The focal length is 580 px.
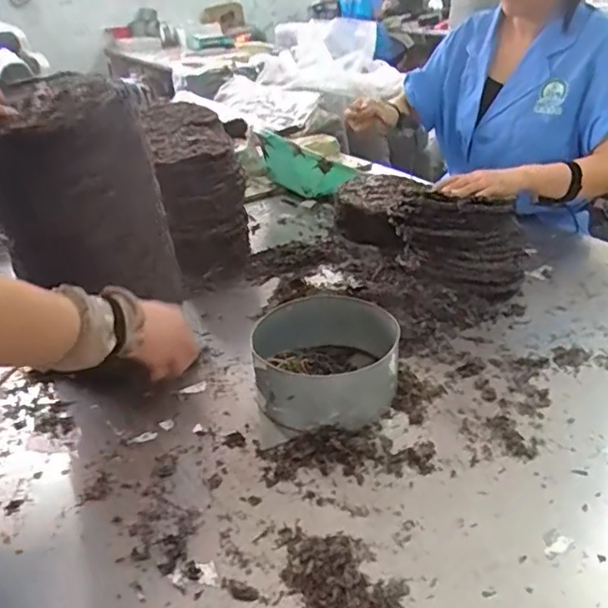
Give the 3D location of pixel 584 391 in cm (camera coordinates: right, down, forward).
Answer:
(37.8, 11.8, 77.5)

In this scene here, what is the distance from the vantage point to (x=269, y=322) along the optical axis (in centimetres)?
82.4

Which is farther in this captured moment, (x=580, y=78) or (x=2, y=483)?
(x=580, y=78)

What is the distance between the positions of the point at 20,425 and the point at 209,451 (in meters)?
0.271

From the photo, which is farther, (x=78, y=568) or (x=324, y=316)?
(x=324, y=316)

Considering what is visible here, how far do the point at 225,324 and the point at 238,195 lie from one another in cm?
29.3

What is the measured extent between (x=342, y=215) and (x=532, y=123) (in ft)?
1.461

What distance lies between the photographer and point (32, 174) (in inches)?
27.76

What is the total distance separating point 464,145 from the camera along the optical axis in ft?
4.308

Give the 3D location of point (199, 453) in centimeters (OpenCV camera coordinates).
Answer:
(-12.8, 18.3, 70.2)

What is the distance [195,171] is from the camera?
107.0 cm

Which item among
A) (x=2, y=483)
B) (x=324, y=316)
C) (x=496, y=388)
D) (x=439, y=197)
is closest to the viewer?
(x=2, y=483)

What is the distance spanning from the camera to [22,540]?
60.4cm

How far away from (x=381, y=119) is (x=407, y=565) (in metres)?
0.875

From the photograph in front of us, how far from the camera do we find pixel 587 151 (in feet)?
3.833

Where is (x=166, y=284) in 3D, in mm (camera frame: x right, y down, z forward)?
(-203, -29, 851)

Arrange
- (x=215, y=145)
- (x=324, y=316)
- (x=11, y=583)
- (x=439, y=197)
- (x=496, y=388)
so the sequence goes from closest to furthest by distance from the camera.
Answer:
(x=11, y=583) → (x=496, y=388) → (x=324, y=316) → (x=439, y=197) → (x=215, y=145)

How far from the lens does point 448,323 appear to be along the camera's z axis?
92.3 centimetres

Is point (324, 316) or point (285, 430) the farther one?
point (324, 316)

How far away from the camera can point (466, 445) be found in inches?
27.11

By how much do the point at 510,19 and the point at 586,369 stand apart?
0.807 m

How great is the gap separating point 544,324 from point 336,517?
0.505 metres

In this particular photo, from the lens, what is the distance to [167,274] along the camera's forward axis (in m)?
0.817
